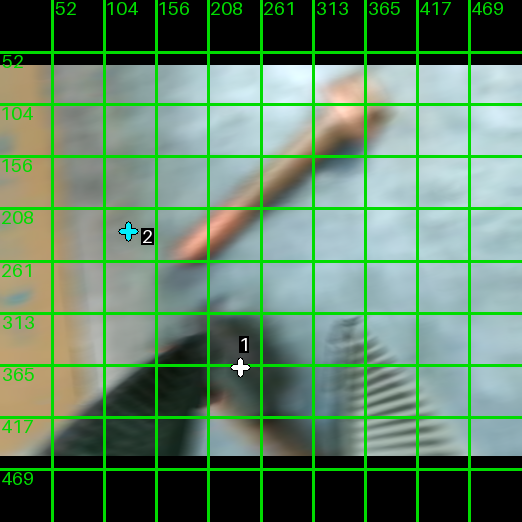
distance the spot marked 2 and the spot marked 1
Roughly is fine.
6 cm
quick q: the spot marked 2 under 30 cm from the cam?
yes
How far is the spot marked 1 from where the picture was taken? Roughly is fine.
15 cm
